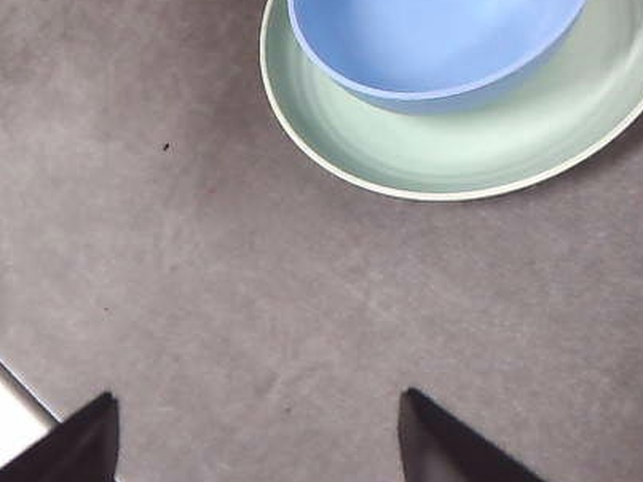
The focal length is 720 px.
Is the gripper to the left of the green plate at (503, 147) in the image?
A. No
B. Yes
B
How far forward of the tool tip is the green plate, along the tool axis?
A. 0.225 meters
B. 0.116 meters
A
